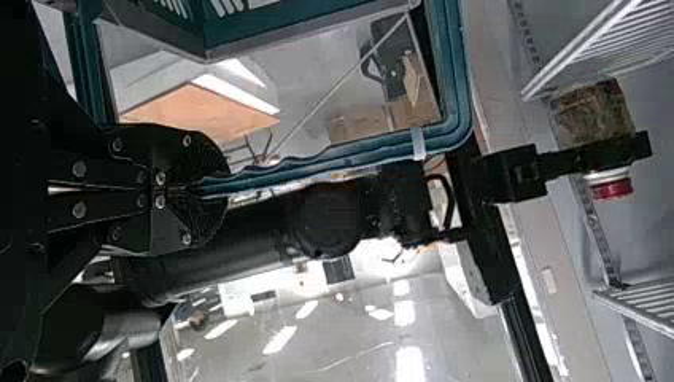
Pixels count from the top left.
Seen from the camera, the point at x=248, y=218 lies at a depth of 33.3 centimetres.
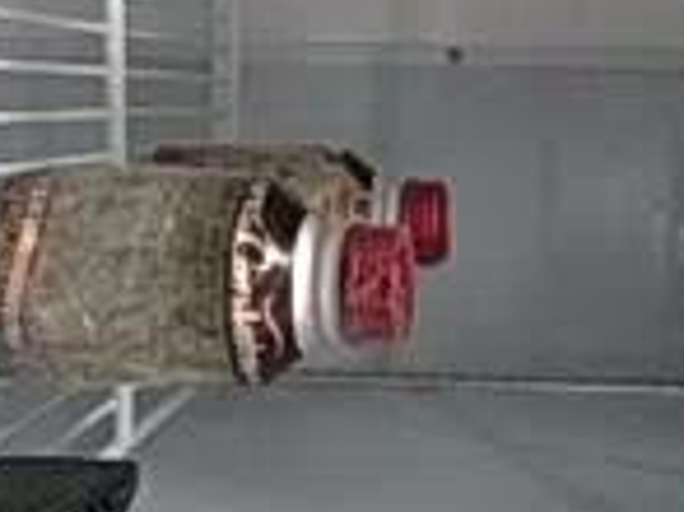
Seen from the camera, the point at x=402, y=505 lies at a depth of 40.7 centimetres.
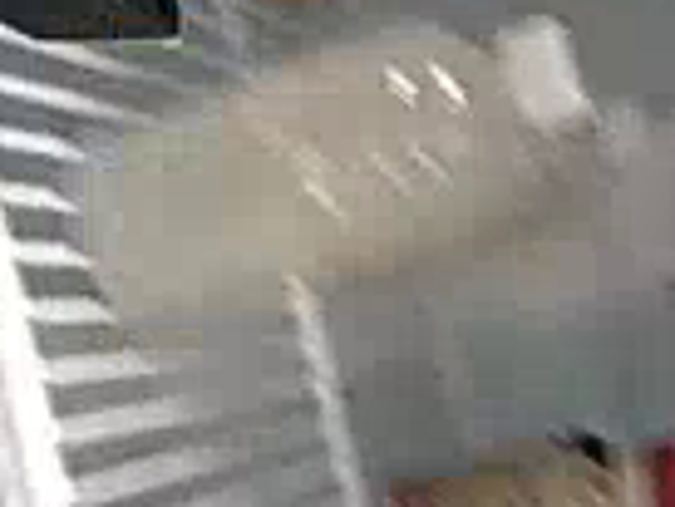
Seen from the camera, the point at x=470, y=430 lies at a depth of 59.3 centimetres.
